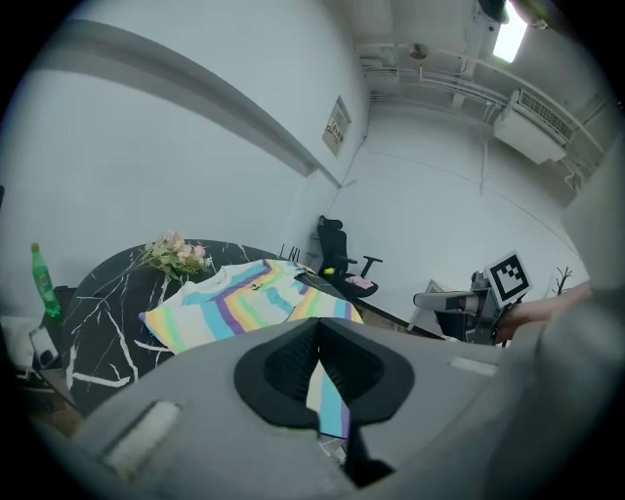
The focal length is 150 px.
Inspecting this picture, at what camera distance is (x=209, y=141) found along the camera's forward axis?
2.007ft

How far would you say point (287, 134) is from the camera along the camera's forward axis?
2.966ft

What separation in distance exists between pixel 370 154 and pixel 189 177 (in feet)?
6.884

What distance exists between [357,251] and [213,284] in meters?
1.789

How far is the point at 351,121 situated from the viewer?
1458 millimetres

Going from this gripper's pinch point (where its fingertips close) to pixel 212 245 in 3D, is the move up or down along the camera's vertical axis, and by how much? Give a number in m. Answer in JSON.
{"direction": "up", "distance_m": 0.051}

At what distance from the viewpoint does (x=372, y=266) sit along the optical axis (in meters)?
1.860

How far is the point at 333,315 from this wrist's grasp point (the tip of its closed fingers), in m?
0.346

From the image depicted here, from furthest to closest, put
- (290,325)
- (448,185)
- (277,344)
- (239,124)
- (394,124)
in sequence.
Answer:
(394,124), (448,185), (239,124), (290,325), (277,344)

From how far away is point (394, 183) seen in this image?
1.720 metres

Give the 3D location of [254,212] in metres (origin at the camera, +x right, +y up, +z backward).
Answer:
(-0.483, 0.258, -1.106)

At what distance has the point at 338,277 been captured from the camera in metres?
1.480

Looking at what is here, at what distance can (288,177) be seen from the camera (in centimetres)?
126.7

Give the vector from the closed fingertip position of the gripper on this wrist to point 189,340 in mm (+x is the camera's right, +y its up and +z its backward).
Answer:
(-215, -105, -65)

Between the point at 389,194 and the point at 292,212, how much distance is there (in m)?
1.261

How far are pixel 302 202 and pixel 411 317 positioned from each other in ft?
6.586

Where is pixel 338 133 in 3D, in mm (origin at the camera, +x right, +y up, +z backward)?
(254, 1240, -1400)

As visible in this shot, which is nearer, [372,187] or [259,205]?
[259,205]

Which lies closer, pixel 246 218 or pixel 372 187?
pixel 246 218

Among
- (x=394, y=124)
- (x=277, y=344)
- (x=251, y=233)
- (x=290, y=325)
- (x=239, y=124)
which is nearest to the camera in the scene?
(x=277, y=344)

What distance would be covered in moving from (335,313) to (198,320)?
0.358 m

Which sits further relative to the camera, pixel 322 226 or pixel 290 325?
pixel 322 226

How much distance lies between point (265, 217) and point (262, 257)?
657 millimetres

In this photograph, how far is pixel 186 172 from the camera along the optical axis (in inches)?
22.92

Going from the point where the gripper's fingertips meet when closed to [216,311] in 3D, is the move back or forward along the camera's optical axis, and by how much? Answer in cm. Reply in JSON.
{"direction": "forward", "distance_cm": 15.7}

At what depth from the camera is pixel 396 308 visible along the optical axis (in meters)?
1.743

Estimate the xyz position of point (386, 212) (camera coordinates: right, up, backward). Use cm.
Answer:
(91.3, 42.1, -177.9)
